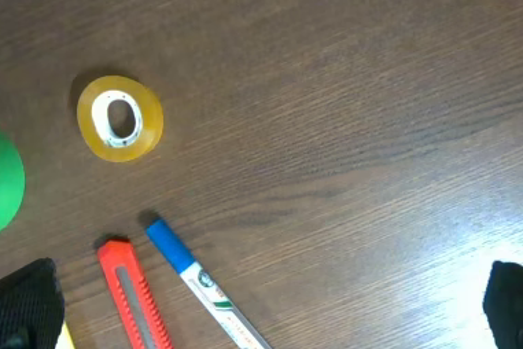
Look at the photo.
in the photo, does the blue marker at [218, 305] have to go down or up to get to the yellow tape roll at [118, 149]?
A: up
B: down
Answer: A
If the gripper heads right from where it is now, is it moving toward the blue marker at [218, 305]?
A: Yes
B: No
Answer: B
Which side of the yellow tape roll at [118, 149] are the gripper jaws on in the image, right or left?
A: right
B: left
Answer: A
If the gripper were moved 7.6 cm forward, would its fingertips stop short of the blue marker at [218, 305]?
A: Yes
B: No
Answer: A
